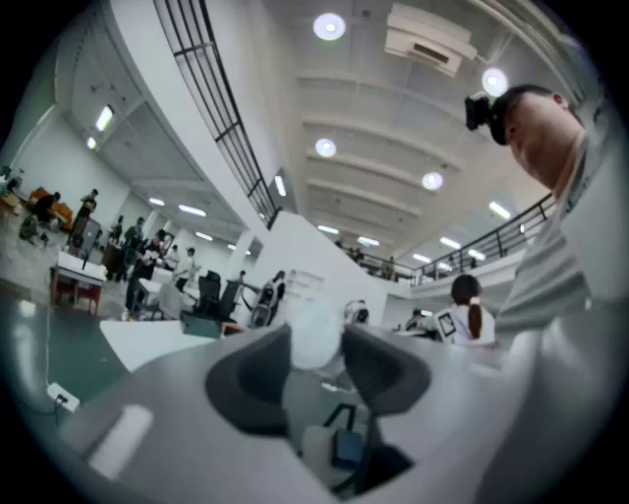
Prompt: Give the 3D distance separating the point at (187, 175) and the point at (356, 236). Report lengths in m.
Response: about 8.51 meters

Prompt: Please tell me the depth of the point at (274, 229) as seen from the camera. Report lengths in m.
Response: about 4.62 meters

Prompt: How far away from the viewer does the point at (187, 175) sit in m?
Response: about 2.34 meters

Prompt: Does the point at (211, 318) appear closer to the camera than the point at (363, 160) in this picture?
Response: yes

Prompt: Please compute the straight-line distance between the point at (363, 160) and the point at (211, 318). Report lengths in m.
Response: about 6.30 meters

